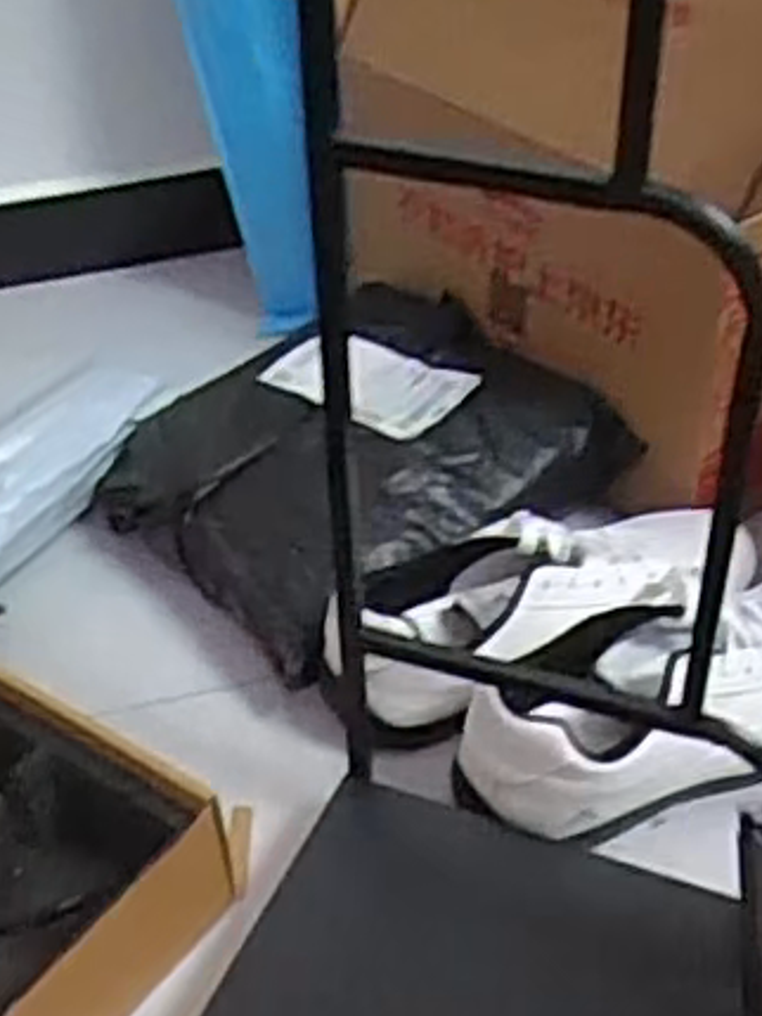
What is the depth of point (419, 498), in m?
0.839
